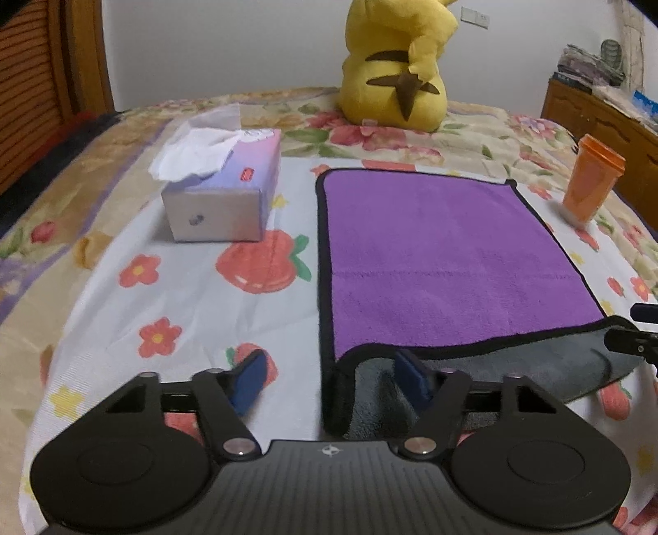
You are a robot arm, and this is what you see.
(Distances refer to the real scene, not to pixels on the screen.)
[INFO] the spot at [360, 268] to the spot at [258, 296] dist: 84 mm.
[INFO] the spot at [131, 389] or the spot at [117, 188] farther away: The spot at [117, 188].
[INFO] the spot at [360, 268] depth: 249 mm.
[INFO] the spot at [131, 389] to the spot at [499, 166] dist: 634 mm.
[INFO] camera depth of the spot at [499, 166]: 503 mm.
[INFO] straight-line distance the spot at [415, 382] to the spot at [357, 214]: 218 mm.
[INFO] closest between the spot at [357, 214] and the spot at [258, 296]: The spot at [258, 296].
